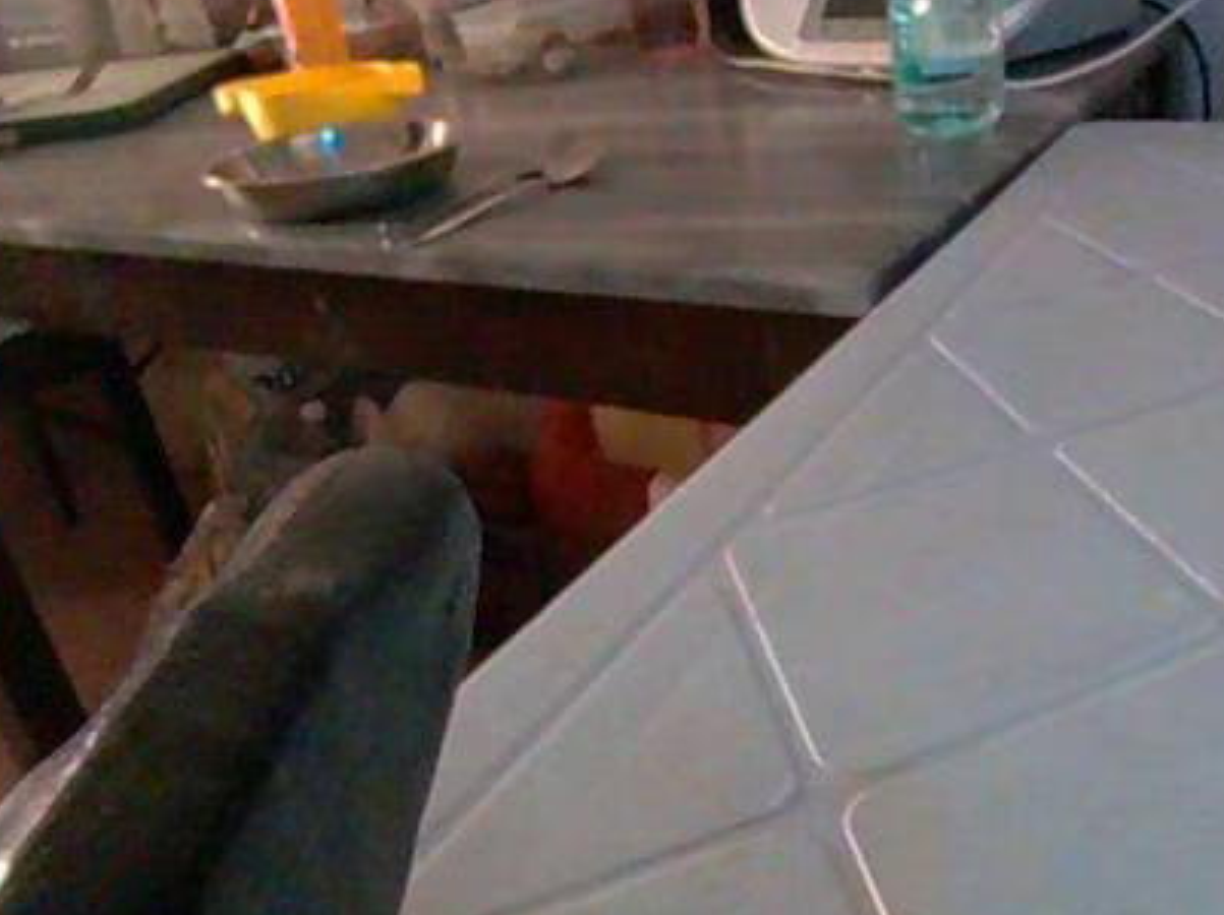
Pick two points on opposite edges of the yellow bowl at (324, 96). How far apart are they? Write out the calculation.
Actual size ~ 13.6 cm
Endpoints: (223, 115), (422, 79)
Size in the image = sqrt((422 - 223)**2 + (115 - 79)**2) = 202 px
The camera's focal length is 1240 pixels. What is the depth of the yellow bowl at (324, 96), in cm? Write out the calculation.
Distance from the camera = focal length * actual size / size in the image = 1240 * 13.6 / 202 = 83.5 cm
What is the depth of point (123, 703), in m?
0.065
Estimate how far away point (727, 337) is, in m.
0.561
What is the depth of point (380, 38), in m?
1.181
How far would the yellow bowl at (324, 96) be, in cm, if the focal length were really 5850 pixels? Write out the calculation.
Distance from the camera = focal length * actual size / size in the image = 5850 * 13.6 / 202 = 393.9 cm
